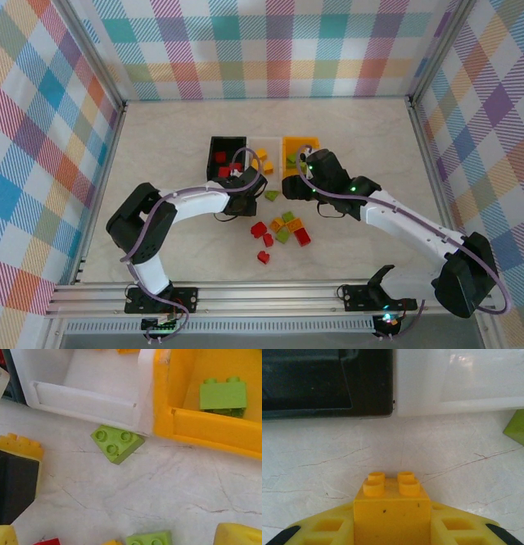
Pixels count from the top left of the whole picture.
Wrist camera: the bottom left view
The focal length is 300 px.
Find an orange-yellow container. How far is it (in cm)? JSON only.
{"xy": [243, 438], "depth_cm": 19.5}
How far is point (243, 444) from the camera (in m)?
0.197
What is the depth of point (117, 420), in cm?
23.6
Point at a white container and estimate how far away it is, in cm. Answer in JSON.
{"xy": [75, 400], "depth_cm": 24.6}
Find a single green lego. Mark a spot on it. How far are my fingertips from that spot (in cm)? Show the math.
Where the fingertips would meet: at (114, 540), depth ≈ 9.3 cm
Single green lego: at (117, 444), depth ≈ 24.8 cm
Forward = object depth - fingertip depth = 24.8 - 9.3 = 15.5 cm
Right of the fingertips ≈ 0.5 cm
Down from the fingertips ≈ -2.1 cm
Straight-line distance = √(forward² + right² + down²) = √(15.5² + 0.5² + (-2.1)²) = 15.6 cm
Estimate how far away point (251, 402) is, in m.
0.232
